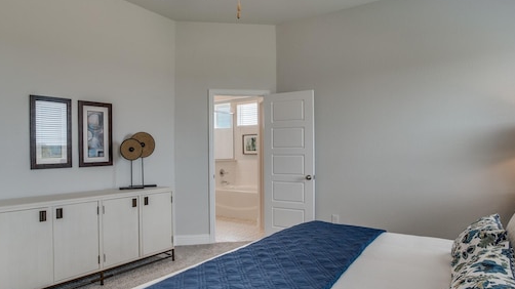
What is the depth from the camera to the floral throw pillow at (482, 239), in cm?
160.6
